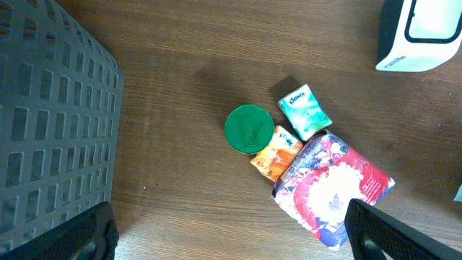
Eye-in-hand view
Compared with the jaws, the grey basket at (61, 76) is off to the left.
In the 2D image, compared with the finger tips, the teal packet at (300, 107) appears higher.
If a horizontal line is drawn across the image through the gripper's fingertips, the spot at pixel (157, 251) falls below it.
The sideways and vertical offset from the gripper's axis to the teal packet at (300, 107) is 10.5 centimetres to the right and 5.5 centimetres down.
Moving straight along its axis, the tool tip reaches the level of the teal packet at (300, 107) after 26.9 centimetres.
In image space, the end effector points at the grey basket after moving up.
